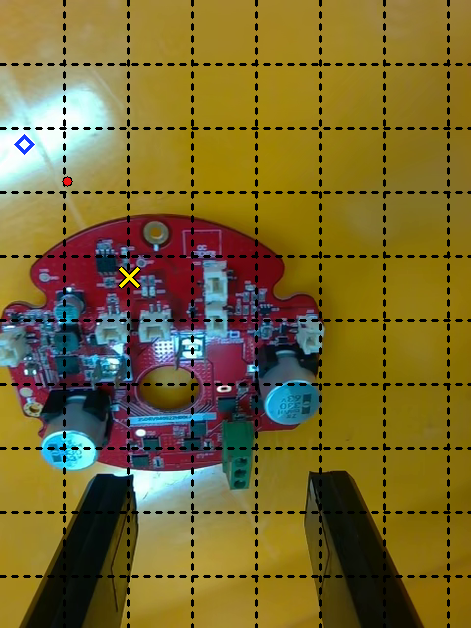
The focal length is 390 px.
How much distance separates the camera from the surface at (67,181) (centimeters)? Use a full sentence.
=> In this image, the depth of the surface at (67,181) is roughly 10.5 centimeters.
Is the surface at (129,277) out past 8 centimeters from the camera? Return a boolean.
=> true
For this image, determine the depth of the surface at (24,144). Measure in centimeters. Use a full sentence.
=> Along the camera's viewing axis, the surface at (24,144) is 10.1 centimeters out.
